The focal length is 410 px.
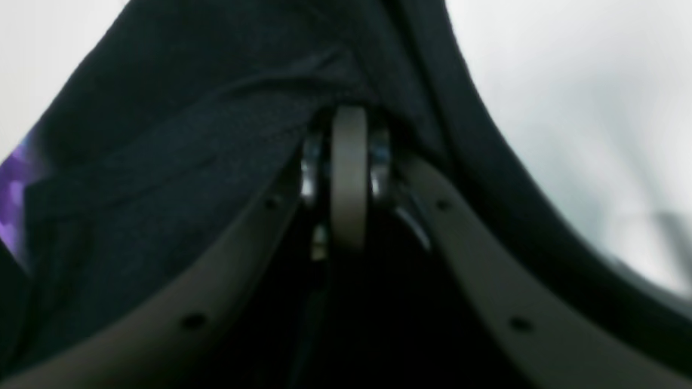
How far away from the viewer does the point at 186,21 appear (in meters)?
0.139

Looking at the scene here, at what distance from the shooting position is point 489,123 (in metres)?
0.098

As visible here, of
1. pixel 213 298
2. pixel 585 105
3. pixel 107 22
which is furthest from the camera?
pixel 107 22

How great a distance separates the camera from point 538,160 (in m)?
0.098

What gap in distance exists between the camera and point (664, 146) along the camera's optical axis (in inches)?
3.42

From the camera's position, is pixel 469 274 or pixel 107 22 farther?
pixel 107 22

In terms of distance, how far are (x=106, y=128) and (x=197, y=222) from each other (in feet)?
0.189

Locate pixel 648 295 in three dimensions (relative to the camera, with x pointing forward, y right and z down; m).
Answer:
(0.090, 0.067, 0.022)

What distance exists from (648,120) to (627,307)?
4.1cm

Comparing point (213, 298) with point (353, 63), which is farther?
point (353, 63)

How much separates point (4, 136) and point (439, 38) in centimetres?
23.2

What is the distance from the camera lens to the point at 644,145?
89 millimetres

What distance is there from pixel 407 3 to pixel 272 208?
0.210 feet

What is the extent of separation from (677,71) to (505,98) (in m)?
0.035

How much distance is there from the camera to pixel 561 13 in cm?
9.3

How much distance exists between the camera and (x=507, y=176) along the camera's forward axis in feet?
0.323

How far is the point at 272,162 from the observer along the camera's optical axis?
0.134 m

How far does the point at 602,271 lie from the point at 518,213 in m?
0.021

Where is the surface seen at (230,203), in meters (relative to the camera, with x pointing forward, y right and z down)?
(0.145, -0.040, 0.003)

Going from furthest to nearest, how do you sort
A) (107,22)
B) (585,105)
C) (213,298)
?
1. (107,22)
2. (585,105)
3. (213,298)

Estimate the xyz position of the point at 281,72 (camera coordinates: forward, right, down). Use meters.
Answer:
(0.127, -0.020, -0.038)

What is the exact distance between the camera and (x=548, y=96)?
9.6cm

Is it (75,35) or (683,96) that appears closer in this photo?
(683,96)
